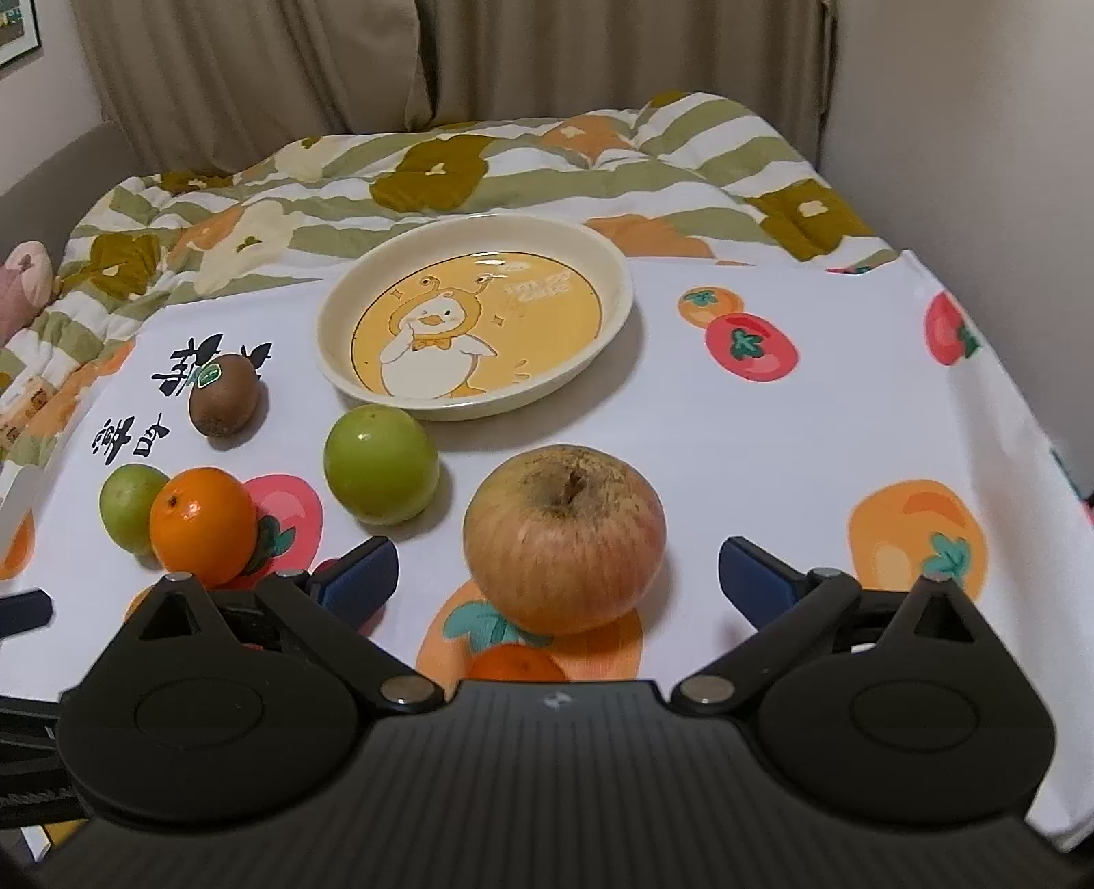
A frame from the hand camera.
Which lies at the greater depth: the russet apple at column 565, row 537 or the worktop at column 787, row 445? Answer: Farther: the worktop
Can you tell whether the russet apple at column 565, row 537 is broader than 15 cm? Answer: No
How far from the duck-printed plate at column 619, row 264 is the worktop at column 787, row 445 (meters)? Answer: approx 0.148 m
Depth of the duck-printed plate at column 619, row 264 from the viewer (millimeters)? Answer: That's 303 mm.
